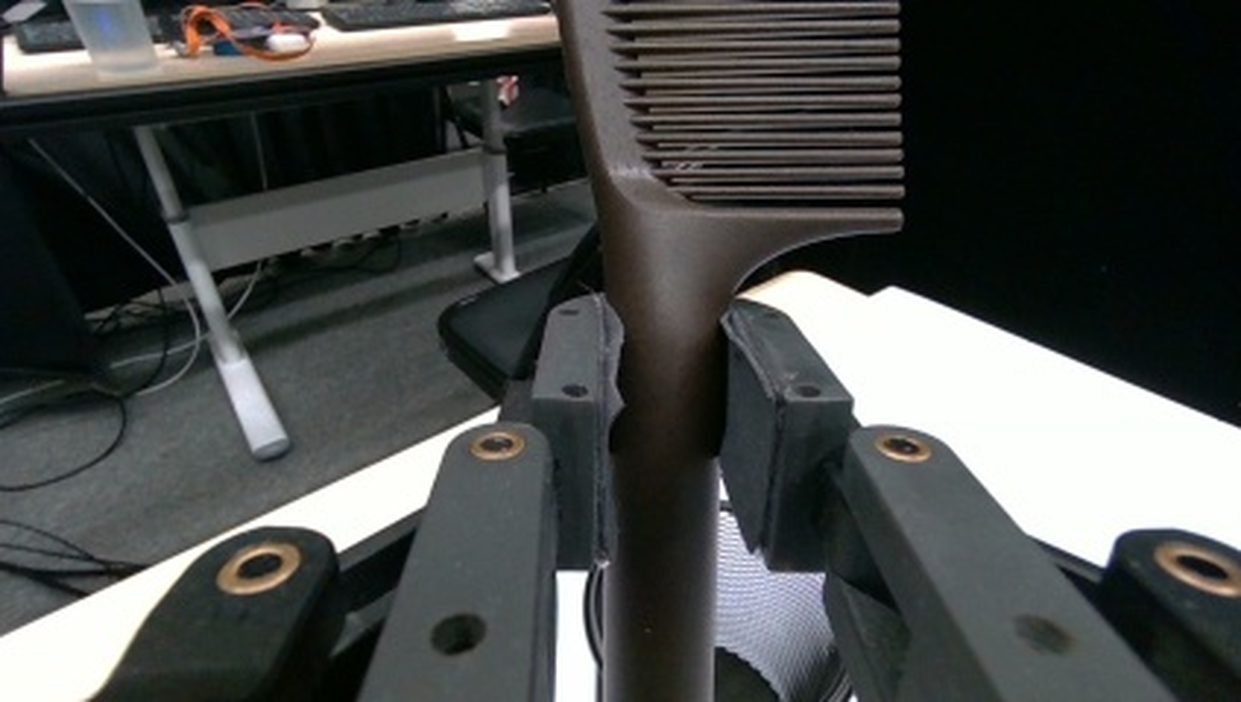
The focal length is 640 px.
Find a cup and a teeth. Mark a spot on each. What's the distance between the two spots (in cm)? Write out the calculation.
Cup: at (118, 36), depth ≈ 83.6 cm
Teeth: at (759, 80), depth ≈ 9.7 cm
Difference in the image plane ≈ 78.4 cm
Depth difference = 83.6 - 9.7 = 73.9 cm
Total distance = sqrt(difference in the image plane^2 + depth difference^2) = sqrt(78.4^2 + 73.9^2) = 107.7 cm
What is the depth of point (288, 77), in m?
0.824
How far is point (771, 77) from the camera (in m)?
0.096
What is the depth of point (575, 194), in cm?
241.7
